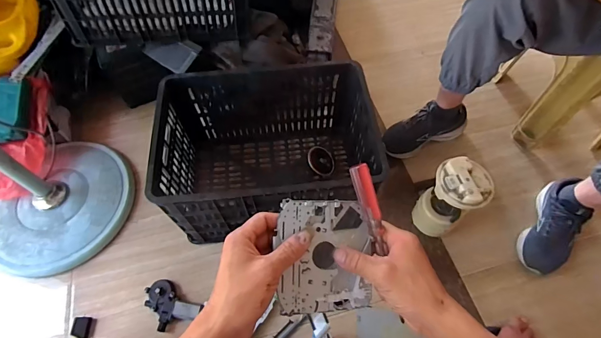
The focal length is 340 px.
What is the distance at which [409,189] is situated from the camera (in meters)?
0.99

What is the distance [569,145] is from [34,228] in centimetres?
152.9

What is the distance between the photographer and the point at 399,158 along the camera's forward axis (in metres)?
1.03

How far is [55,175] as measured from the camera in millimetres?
943

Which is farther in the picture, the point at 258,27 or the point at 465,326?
the point at 258,27

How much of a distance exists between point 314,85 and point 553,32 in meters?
0.51

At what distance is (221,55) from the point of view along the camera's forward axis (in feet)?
3.12

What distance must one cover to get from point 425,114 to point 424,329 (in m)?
0.72

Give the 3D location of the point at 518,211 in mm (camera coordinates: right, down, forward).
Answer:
(593, 116, 929)

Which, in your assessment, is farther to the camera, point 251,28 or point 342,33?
point 342,33

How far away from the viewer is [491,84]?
3.785 ft

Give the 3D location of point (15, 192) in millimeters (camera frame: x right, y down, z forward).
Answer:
(-758, 62, 910)

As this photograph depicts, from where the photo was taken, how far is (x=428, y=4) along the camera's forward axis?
4.505 feet

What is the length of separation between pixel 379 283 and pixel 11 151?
1.01 m

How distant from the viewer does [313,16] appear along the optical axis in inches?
46.13

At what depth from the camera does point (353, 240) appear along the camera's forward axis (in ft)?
1.35

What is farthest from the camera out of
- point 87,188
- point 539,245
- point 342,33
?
point 342,33

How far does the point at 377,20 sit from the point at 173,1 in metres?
0.85

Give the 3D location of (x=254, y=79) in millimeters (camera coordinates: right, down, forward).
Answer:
(-118, -227, 869)

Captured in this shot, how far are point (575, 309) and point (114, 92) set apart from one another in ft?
4.54

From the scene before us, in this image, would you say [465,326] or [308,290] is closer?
[465,326]

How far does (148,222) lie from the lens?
0.92 metres

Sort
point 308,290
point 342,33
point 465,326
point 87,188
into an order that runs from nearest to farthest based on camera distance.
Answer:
point 465,326 → point 308,290 → point 87,188 → point 342,33
